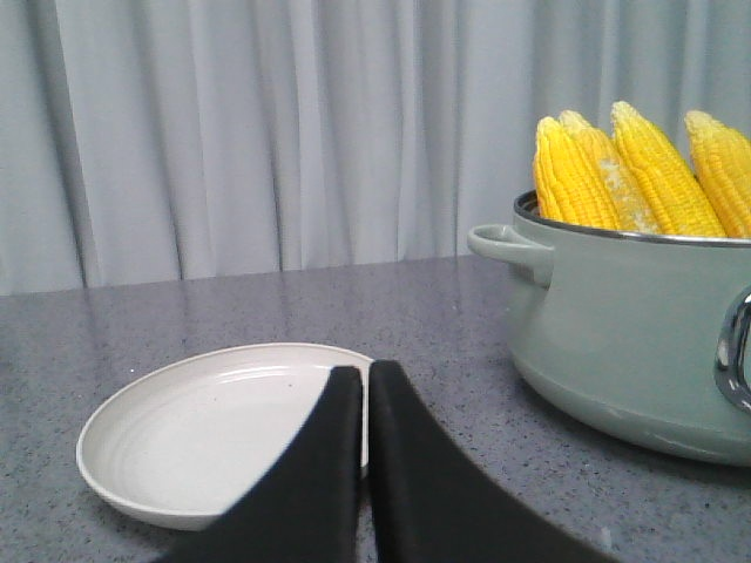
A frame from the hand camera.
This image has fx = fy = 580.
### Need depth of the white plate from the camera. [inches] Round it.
approx. 14 inches

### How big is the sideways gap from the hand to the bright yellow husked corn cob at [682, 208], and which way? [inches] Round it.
right 9 inches

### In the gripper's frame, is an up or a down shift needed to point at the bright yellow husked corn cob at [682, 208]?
down

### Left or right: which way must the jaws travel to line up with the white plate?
left

